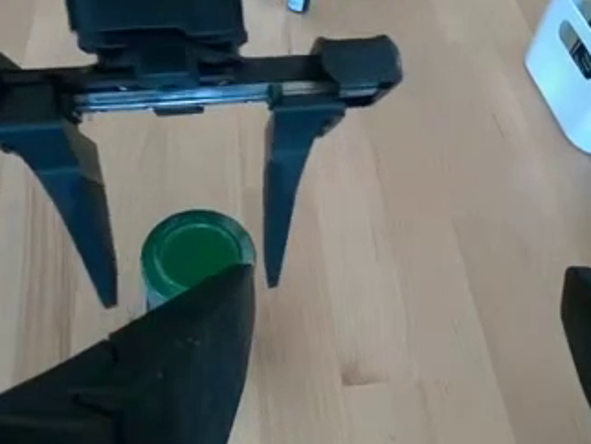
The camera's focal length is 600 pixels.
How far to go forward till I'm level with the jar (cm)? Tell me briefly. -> Approximately 11.6 cm.
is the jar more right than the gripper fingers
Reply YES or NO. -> NO
